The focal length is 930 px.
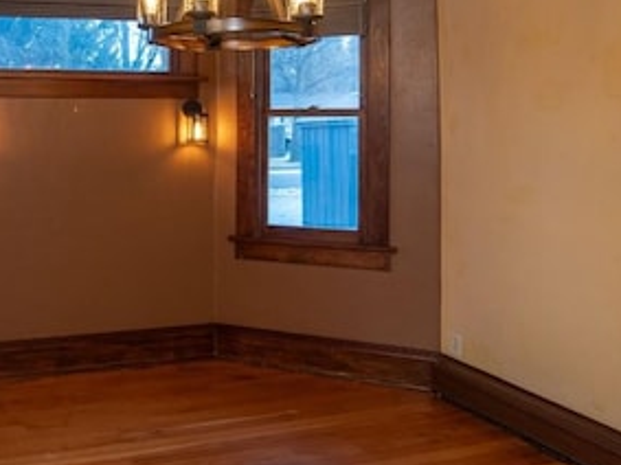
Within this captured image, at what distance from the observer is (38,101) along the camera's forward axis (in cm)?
527

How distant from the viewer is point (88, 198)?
5470 millimetres

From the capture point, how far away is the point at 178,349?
581 centimetres

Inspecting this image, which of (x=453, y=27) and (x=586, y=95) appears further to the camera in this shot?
(x=453, y=27)

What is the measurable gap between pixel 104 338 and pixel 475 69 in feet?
8.81

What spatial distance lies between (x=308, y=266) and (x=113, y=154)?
53.0 inches

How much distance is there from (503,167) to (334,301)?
4.49ft

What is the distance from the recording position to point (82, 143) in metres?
5.41

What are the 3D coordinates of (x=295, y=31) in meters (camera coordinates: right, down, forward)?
(-0.05, -0.60, 2.77)

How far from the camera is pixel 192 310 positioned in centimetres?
584

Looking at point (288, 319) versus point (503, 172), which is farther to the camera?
point (288, 319)

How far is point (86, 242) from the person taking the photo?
18.0 ft

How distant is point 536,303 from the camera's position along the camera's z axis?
4.50 metres

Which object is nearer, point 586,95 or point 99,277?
point 586,95

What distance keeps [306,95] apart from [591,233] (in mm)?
2009

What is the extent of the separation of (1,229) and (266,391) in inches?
70.2

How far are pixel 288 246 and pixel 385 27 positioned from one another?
4.58ft

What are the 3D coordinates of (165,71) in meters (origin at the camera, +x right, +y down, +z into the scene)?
(-0.88, -0.98, 5.56)

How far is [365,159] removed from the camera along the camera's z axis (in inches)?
210

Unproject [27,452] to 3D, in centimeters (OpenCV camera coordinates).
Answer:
(-129, 100, 418)

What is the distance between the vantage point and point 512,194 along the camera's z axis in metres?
4.62
